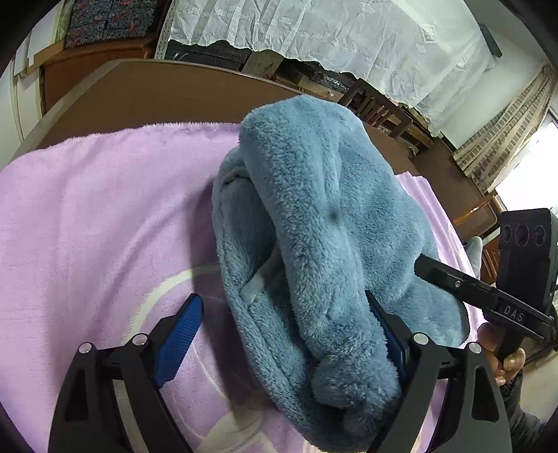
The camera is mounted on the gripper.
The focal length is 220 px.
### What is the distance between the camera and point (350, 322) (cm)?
7 cm

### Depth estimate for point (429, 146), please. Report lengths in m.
1.31 m

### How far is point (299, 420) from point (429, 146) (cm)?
186 cm

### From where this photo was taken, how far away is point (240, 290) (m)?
0.09 m

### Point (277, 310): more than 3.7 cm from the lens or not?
Yep

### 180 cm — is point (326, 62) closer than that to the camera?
Yep

